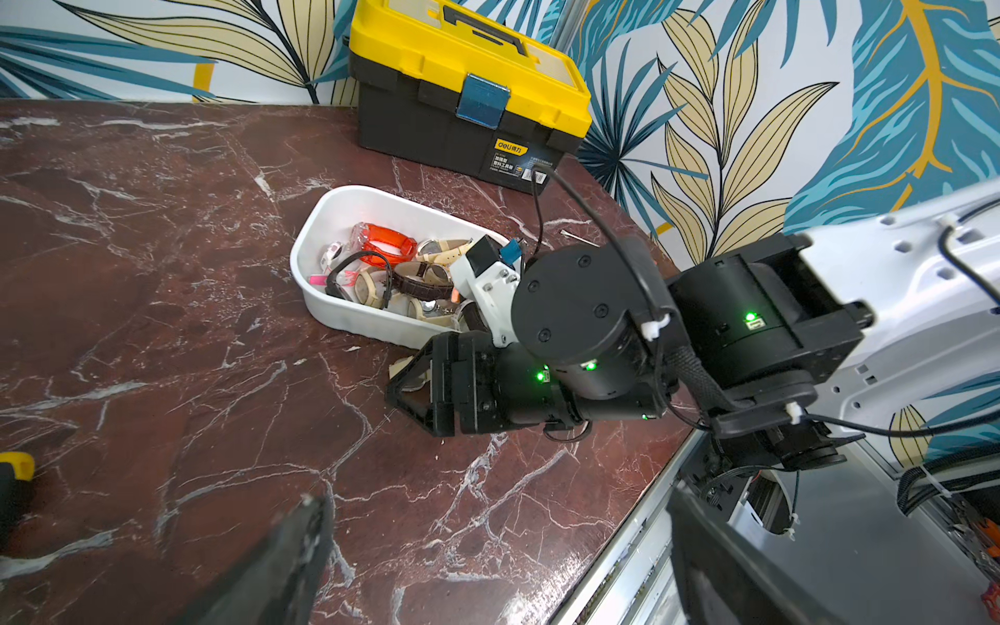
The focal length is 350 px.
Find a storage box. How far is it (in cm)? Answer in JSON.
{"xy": [474, 100], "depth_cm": 49.9}
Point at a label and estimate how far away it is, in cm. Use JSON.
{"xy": [508, 146], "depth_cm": 57.4}
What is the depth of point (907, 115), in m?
0.48
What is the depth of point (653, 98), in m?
0.71
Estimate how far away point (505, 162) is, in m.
0.60
